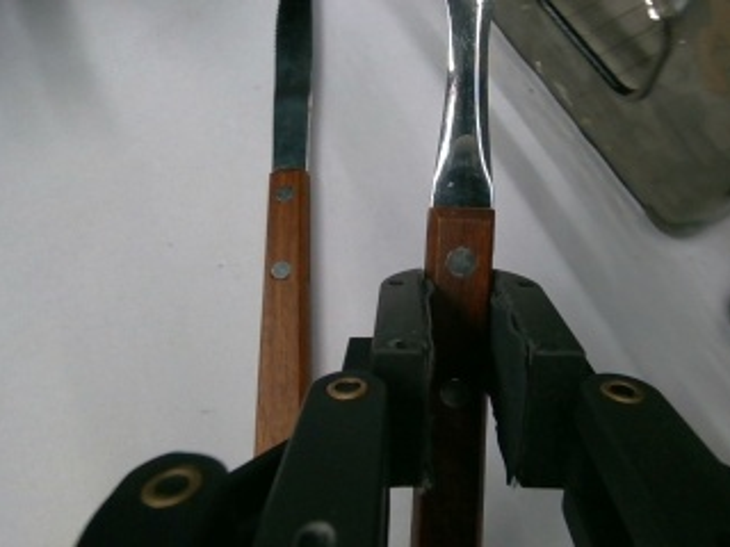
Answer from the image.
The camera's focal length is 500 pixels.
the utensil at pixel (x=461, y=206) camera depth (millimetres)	90
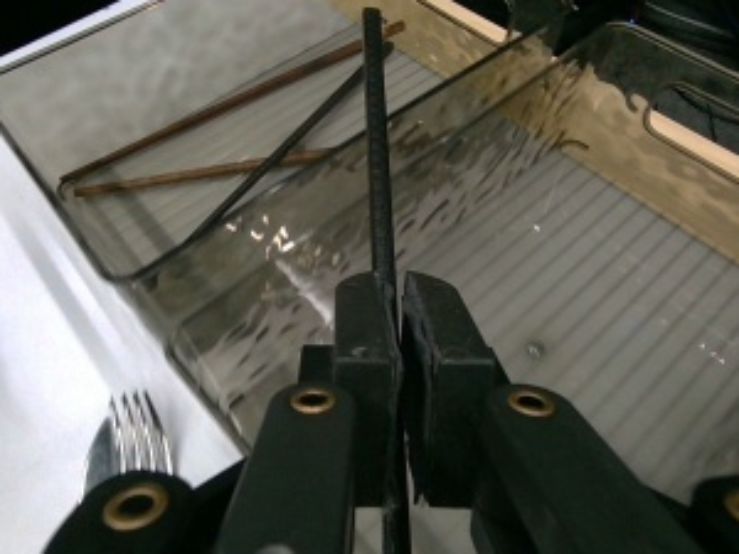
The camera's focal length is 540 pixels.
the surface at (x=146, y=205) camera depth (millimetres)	300
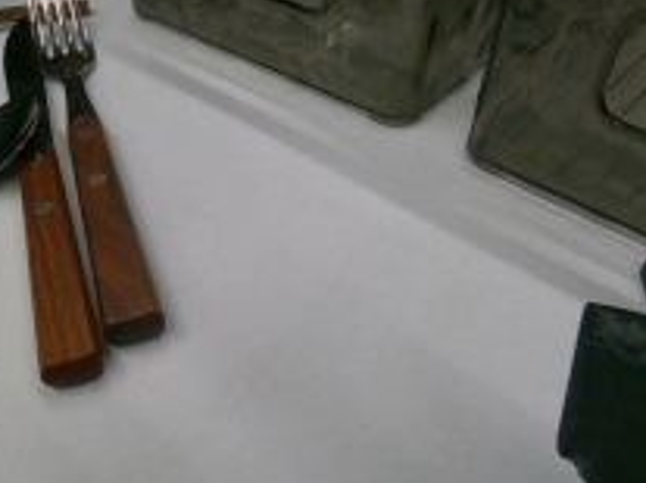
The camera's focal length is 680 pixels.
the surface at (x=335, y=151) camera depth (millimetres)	235
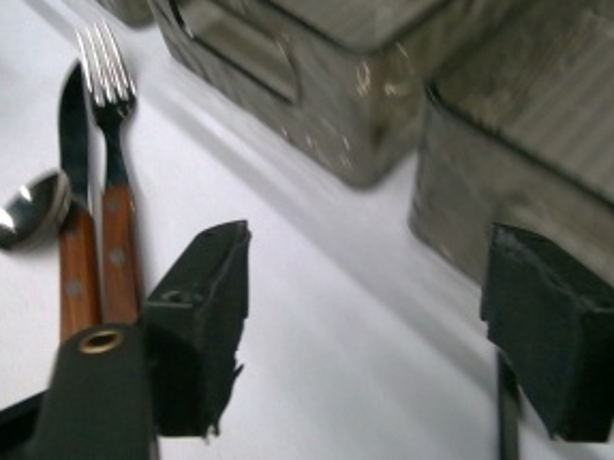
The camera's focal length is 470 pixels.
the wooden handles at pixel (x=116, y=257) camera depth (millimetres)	189
